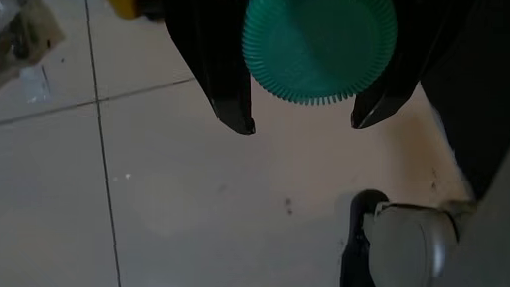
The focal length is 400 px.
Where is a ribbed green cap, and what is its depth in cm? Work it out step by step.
Position in the image: (316, 17)
Opposite edges: (244, 15), (396, 15)
Span in pixels = 396 − 244 = 152 px
Physical span ≈ 2.7 cm
Depth = focal length × physical span ÷ span in pixels = 400 × 2.7 ÷ 152 = 7.1 cm
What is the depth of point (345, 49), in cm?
7.2
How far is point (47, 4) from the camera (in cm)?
71.5
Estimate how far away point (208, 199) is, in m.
0.633
